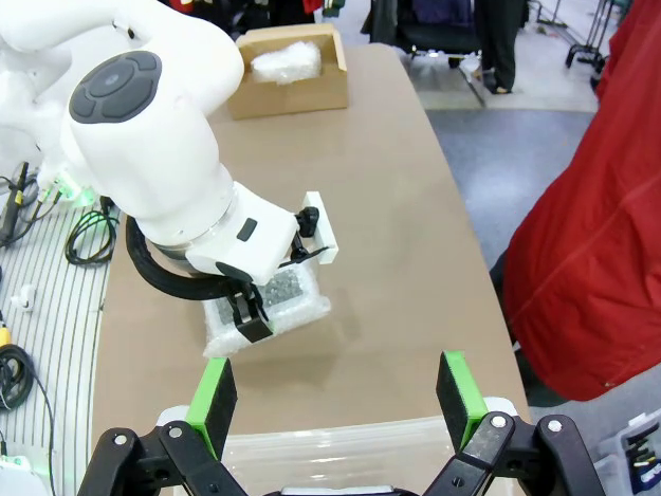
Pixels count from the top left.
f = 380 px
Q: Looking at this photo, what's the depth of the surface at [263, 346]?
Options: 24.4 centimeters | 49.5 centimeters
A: 49.5 centimeters
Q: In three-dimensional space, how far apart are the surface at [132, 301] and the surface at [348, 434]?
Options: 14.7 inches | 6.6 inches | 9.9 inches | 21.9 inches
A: 14.7 inches
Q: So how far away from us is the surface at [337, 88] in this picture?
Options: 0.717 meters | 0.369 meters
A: 0.717 meters
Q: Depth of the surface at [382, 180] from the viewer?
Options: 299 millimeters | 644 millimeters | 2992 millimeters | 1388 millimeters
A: 644 millimeters
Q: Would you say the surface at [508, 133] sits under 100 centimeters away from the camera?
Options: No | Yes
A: No
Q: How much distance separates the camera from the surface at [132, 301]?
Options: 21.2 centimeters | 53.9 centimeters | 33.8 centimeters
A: 53.9 centimeters
